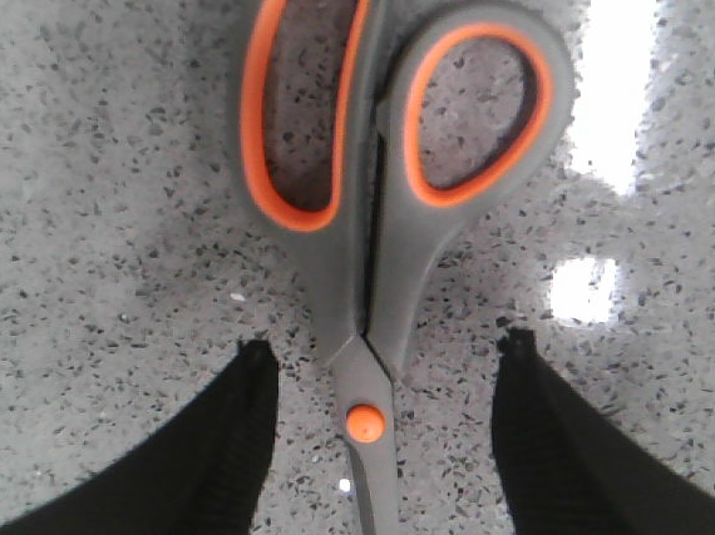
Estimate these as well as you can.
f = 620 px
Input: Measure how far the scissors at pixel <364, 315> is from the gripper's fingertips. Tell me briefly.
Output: Distance is 44mm.
